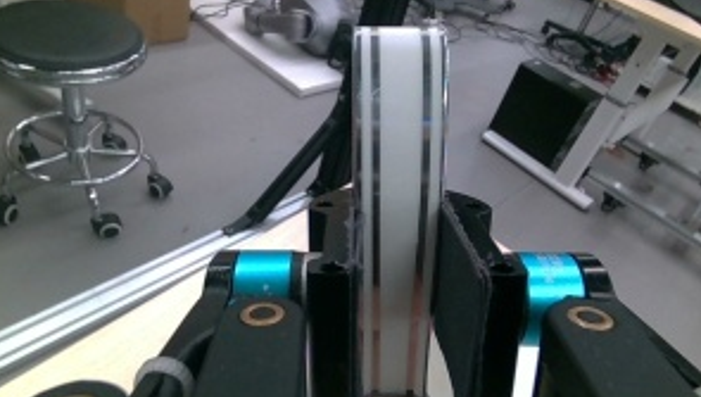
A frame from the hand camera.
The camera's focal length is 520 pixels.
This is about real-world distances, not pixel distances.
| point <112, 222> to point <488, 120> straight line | 1.67 metres. |
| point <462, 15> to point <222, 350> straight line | 3.67 metres. |
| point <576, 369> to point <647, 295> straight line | 1.85 metres. |
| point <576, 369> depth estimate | 0.06 metres. |
